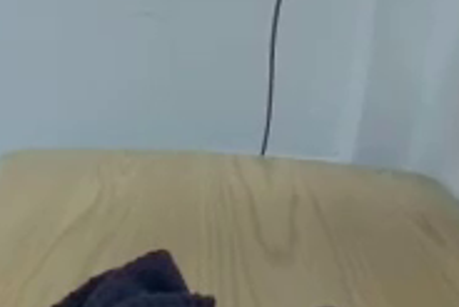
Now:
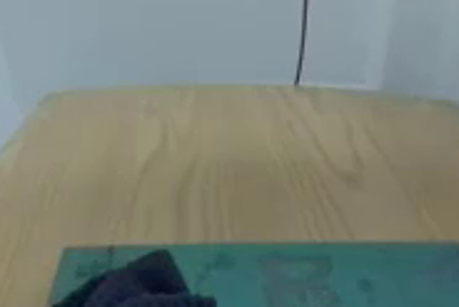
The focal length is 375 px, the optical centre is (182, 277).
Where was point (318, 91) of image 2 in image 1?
[277, 160]
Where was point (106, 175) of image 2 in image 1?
[23, 237]
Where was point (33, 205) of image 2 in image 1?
out of view
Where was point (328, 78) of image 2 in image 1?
[294, 151]
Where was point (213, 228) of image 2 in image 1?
hidden
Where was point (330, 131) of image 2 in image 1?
[273, 202]
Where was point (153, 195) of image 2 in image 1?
[59, 261]
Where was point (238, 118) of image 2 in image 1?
[179, 186]
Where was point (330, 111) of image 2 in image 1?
[281, 182]
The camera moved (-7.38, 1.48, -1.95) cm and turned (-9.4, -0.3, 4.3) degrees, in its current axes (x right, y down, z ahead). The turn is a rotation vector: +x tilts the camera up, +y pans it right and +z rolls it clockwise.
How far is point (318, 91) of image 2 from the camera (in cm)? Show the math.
In image 1: (277, 160)
Lens distortion: too large to triangulate
Estimated depth: about 47.0 cm
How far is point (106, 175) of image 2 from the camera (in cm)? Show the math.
In image 1: (23, 237)
Lens distortion: too large to triangulate
Estimated depth: about 32.6 cm
